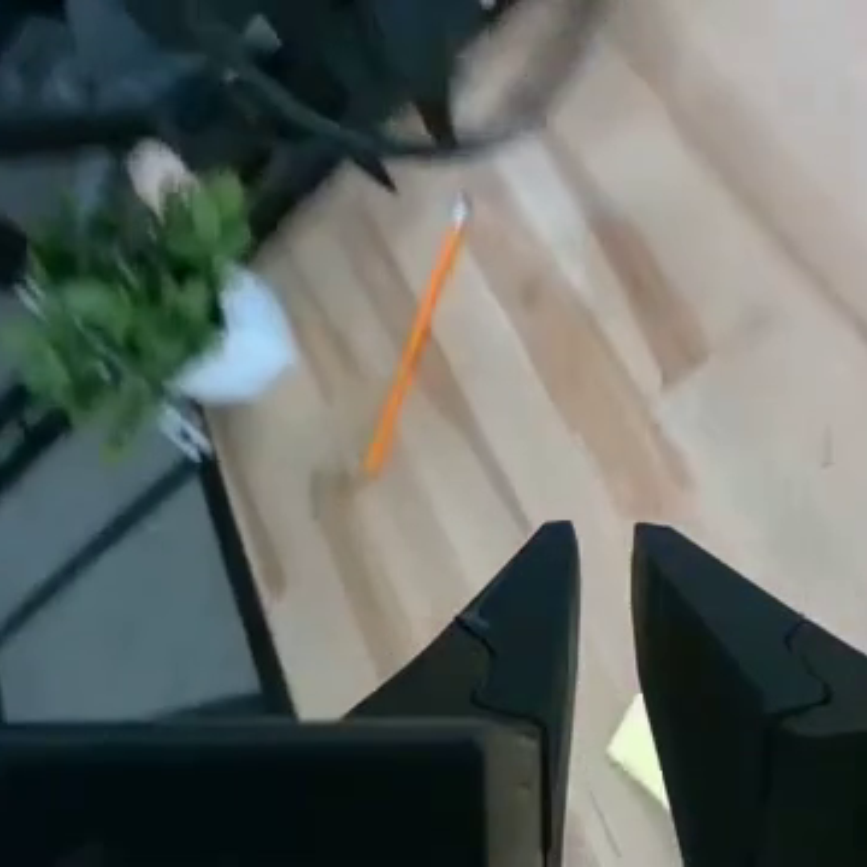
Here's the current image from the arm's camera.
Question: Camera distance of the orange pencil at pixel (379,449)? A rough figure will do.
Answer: About 475 millimetres.

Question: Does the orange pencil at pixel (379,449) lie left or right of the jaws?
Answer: Left.

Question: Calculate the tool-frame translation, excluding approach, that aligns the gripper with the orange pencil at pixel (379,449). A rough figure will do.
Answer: Left 111 millimetres, down 120 millimetres.

